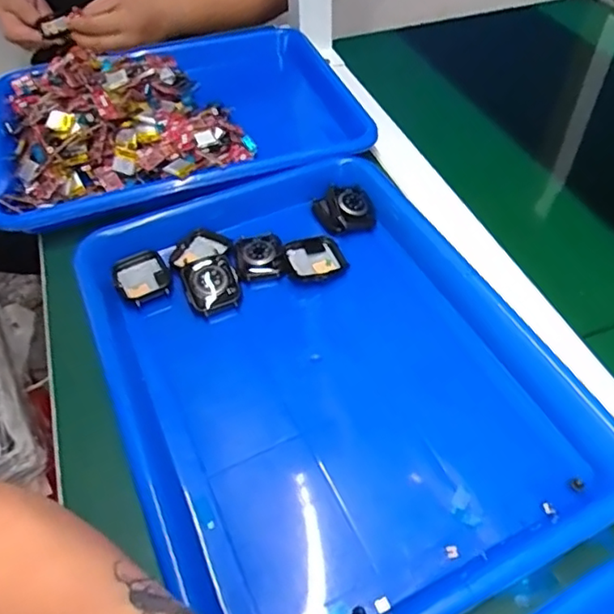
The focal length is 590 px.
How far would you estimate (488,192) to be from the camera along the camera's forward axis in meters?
0.96

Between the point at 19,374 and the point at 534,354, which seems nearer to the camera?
the point at 534,354

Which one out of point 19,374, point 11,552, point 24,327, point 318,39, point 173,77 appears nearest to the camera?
point 11,552

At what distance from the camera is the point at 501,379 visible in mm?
387

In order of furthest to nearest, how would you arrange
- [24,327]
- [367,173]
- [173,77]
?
[24,327] → [173,77] → [367,173]

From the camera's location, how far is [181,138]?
49.8 centimetres

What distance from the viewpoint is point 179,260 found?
1.461ft

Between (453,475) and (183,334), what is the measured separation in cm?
19.9

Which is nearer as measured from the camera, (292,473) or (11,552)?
(11,552)

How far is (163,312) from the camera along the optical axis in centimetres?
42.8

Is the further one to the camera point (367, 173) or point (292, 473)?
point (367, 173)

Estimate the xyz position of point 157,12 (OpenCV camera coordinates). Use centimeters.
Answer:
(-18.9, -37.3, 72.6)

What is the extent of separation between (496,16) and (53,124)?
573 millimetres

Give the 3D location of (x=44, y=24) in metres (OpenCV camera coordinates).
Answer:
(-0.332, -0.357, 0.727)

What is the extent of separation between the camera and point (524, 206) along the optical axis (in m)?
0.97

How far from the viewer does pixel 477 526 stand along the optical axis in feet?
1.06

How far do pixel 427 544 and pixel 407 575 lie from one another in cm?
1.9

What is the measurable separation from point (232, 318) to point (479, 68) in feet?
1.94

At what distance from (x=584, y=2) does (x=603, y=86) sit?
126 millimetres

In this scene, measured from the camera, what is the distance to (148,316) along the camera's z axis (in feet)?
1.39

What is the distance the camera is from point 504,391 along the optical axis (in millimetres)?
381

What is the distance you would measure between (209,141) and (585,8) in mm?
583

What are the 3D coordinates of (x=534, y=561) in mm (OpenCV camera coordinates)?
(108, 120, 290)
